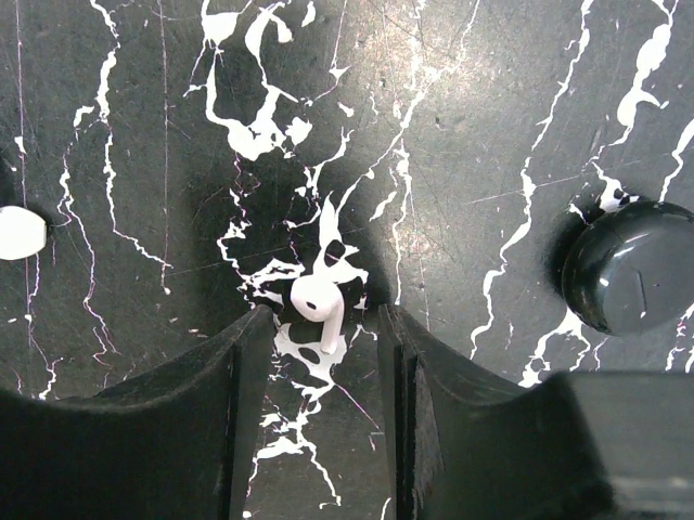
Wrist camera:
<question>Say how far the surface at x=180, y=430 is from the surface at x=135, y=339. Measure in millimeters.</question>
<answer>103 millimeters</answer>
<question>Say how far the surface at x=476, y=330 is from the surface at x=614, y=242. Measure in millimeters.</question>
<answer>57 millimeters</answer>
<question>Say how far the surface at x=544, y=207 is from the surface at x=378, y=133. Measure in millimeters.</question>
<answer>64 millimeters</answer>
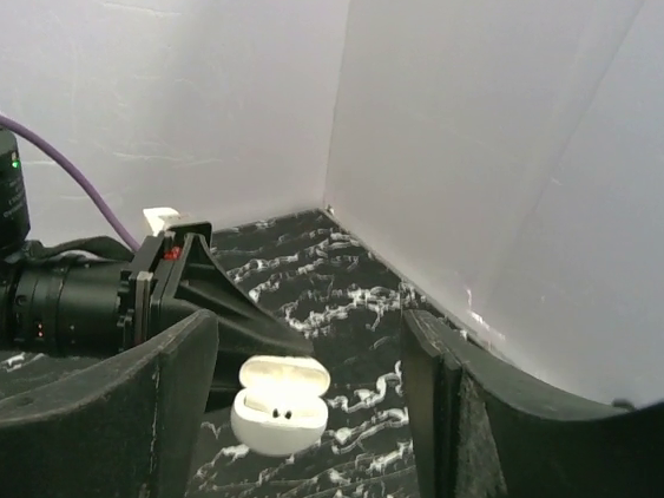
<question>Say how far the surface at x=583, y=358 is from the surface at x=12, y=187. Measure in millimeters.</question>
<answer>594 millimeters</answer>
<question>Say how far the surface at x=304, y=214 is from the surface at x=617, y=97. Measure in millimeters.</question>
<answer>536 millimeters</answer>
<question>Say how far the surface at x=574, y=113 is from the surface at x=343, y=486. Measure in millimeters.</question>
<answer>462 millimeters</answer>
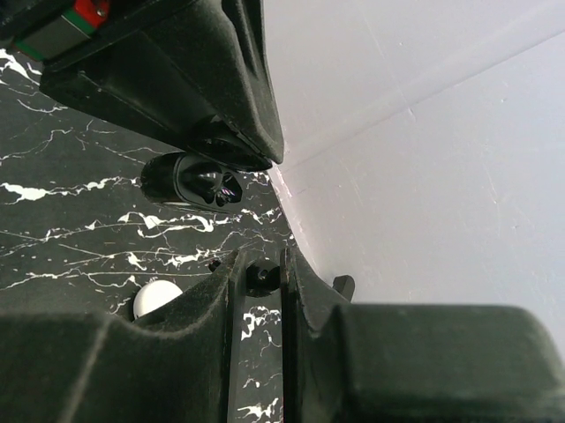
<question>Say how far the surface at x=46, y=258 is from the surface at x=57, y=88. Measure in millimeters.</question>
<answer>202 millimeters</answer>
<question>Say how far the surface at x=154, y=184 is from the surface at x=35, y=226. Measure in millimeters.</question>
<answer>199 millimeters</answer>
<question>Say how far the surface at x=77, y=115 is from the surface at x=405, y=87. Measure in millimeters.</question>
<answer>418 millimeters</answer>
